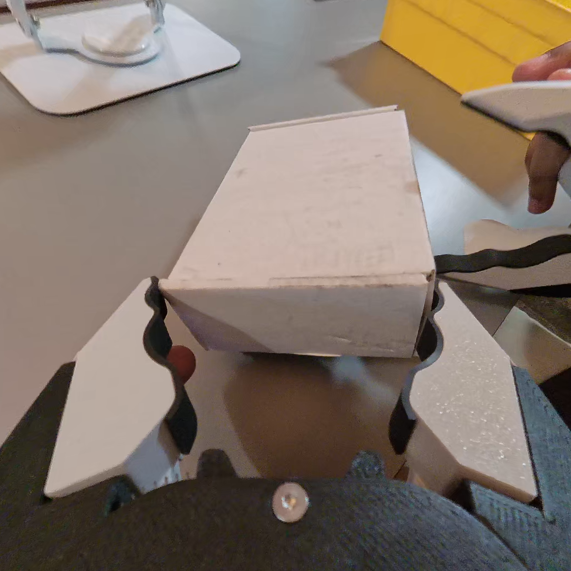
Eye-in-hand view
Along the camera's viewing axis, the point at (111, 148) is 26.6 cm out.
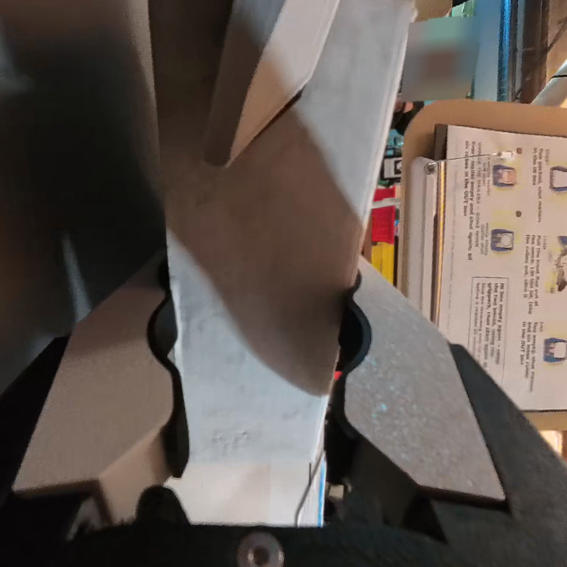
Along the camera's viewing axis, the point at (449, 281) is 39.7 cm out.
